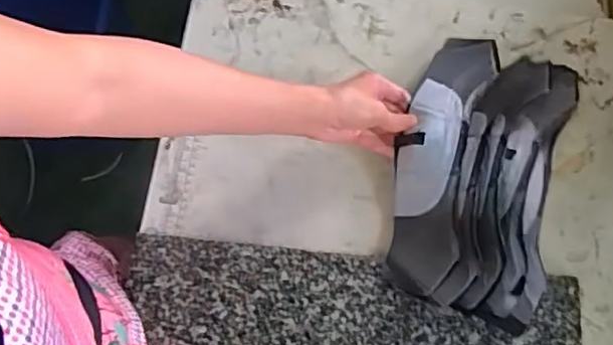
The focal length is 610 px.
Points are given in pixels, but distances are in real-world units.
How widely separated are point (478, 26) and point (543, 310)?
0.35m

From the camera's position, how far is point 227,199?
2.155ft

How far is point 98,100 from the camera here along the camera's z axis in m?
0.45

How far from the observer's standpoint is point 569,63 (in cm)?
71.5

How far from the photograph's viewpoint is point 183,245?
0.62 meters

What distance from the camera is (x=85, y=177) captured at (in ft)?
4.82

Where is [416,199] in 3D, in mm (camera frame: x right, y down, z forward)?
(114, 28, 624)

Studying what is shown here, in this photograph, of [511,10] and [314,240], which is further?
[511,10]

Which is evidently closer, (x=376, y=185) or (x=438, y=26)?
(x=376, y=185)

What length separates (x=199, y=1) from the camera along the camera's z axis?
0.75m

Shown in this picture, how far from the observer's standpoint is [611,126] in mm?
694

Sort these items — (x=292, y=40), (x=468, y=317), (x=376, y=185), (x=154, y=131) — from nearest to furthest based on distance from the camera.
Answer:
(x=154, y=131) < (x=468, y=317) < (x=376, y=185) < (x=292, y=40)

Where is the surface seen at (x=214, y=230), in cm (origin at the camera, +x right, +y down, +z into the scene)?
(-9.4, 6.0, 64.2)

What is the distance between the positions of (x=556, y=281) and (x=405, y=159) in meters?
0.20

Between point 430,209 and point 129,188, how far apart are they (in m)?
1.06

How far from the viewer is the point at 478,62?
672 mm

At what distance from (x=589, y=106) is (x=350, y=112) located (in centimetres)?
31.2

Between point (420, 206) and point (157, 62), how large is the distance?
29.4 cm

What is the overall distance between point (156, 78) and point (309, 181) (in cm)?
23.1

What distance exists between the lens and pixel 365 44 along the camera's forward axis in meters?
0.73

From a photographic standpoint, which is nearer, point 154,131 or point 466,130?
point 154,131

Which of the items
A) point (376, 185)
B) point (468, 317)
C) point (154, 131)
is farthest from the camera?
point (376, 185)

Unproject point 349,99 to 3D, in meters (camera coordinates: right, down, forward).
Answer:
(0.041, -0.070, 0.582)
